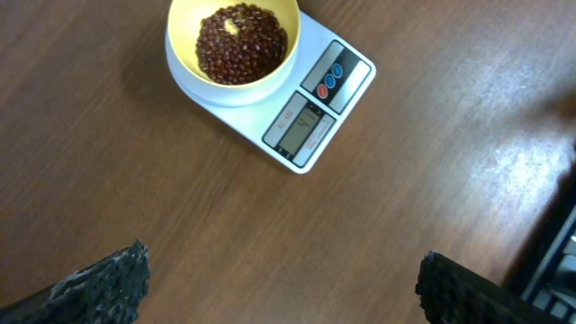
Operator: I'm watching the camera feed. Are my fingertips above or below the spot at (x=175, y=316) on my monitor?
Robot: The fingertips appear above the spot at (x=175, y=316) in the image.
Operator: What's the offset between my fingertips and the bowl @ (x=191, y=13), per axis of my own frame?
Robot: 0.095 metres to the left, 0.079 metres up and 0.250 metres forward, gripper frame.
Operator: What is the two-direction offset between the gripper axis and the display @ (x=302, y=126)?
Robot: To line the gripper up with the display @ (x=302, y=126) in its own frame, it should move 0.016 metres to the right and 0.033 metres down.
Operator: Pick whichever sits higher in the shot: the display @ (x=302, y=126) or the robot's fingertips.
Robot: The display @ (x=302, y=126) is higher in the shot.
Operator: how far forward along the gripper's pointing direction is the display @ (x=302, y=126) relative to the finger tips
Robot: Close to 0.233 metres.
